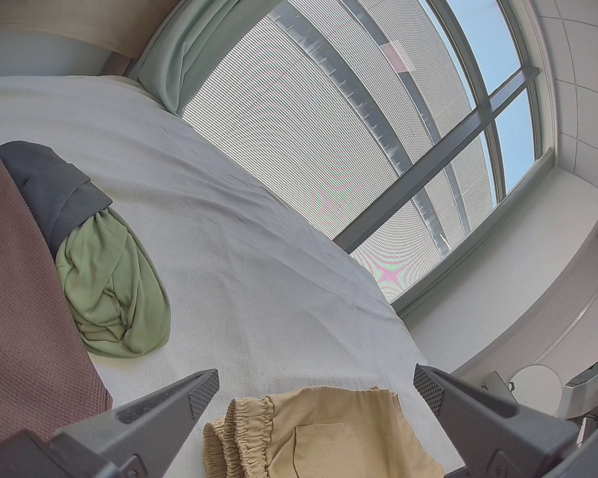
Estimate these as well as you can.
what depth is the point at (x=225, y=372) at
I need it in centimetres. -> roughly 19 centimetres
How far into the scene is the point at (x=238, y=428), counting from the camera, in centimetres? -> roughly 11 centimetres
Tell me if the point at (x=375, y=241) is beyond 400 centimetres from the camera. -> no
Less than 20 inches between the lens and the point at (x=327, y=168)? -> no
